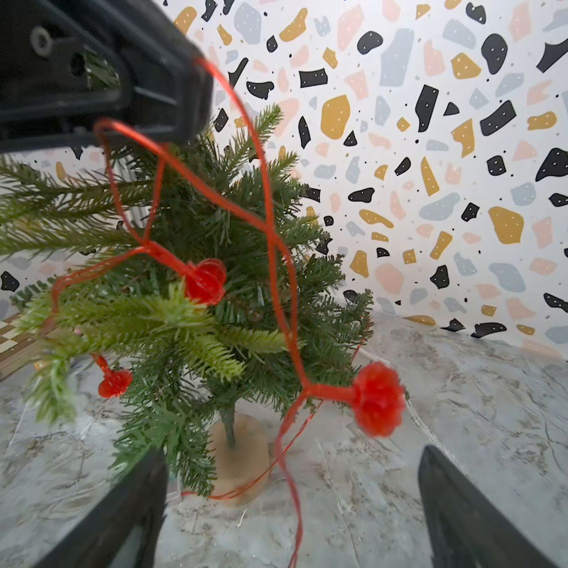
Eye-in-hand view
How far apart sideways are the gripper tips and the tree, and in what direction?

Left 46 millimeters

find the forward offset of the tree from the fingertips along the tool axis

Approx. 68 millimeters

